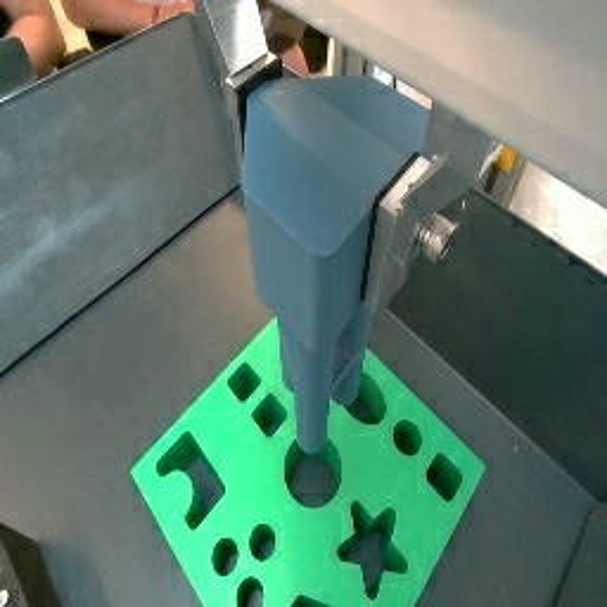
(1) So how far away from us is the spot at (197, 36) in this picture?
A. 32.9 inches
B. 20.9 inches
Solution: B.
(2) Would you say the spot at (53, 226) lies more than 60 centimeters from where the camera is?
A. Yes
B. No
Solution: B.
